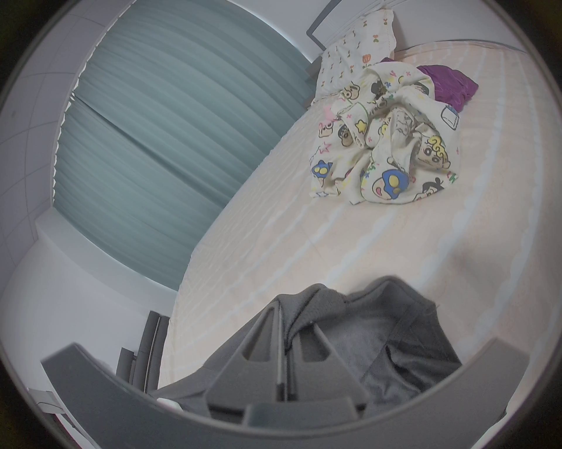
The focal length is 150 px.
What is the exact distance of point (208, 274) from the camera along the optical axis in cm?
57.2

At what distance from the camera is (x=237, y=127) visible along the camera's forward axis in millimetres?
1156

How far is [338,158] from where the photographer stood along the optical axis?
0.219 meters

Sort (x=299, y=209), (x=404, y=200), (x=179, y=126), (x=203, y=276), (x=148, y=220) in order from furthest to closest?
(x=148, y=220)
(x=179, y=126)
(x=203, y=276)
(x=299, y=209)
(x=404, y=200)

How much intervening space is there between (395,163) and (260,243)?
0.318 m

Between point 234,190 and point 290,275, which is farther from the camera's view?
point 234,190

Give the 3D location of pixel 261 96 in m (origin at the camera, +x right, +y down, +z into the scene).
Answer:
(-0.163, -1.101, 1.058)

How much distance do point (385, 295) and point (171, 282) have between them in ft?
8.556

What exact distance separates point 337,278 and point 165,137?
1620 millimetres

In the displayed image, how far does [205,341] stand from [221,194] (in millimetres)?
1327

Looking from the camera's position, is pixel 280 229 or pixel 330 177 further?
pixel 280 229

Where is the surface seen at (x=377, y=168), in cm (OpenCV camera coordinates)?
(11.7, -6.8, 15.8)

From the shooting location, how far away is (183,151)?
1.141m

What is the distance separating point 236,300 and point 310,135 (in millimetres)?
617

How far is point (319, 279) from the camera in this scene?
0.198 m

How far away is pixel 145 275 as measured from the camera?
1703 millimetres

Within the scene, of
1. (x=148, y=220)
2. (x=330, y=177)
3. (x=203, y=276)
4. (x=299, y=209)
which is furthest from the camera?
(x=148, y=220)

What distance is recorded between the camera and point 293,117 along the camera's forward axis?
121.4 cm

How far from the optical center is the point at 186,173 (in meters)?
1.246

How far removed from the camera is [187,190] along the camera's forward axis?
1327mm

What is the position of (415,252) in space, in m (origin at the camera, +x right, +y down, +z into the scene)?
(0.138, 0.028, 0.122)

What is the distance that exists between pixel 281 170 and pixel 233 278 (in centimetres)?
42.1

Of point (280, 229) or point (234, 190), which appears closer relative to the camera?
point (280, 229)
